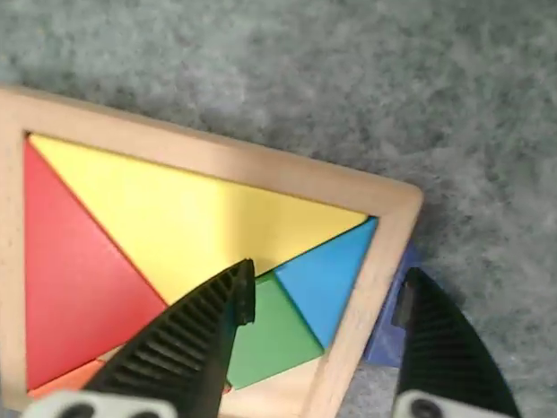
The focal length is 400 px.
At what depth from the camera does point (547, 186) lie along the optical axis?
0.121m

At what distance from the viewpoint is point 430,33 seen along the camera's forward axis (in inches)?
4.25

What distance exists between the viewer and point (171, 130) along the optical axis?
117 millimetres

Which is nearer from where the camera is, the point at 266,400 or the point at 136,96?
the point at 136,96

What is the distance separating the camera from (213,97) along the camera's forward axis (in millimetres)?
118

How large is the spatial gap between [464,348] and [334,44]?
83mm

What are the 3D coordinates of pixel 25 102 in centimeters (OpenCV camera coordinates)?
(-7.0, -2.9, 11.4)

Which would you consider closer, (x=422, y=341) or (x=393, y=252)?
(x=422, y=341)

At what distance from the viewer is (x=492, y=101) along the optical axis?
0.113m

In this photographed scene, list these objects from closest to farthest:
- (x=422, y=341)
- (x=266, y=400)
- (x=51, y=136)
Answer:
(x=422, y=341) < (x=51, y=136) < (x=266, y=400)

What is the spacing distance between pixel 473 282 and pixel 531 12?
3.21 inches

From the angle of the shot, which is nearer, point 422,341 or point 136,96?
point 422,341

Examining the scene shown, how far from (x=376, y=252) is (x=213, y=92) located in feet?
0.224

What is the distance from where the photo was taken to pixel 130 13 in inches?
4.36

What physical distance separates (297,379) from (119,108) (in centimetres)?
11.2

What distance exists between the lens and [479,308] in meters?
0.138

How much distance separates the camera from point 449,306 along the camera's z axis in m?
0.105

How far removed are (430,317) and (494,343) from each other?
0.060 m

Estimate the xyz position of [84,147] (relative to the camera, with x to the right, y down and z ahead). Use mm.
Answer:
(-55, -17, 117)

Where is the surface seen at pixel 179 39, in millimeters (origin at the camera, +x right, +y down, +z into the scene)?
(-27, -47, 113)

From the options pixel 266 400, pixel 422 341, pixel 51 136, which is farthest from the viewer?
pixel 266 400

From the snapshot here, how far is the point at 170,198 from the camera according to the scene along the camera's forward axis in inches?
4.76
